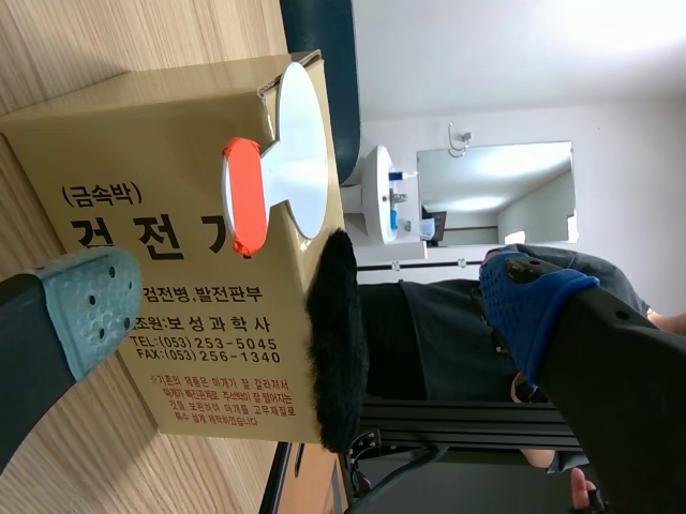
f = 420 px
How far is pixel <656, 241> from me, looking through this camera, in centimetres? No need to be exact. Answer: 245 centimetres
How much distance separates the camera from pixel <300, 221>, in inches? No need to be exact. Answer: 6 inches
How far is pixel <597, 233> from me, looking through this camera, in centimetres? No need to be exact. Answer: 251 centimetres
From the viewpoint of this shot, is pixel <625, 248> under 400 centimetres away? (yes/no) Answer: yes
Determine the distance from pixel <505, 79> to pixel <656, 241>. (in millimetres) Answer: 1320 millimetres
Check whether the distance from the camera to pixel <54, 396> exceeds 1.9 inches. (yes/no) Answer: yes
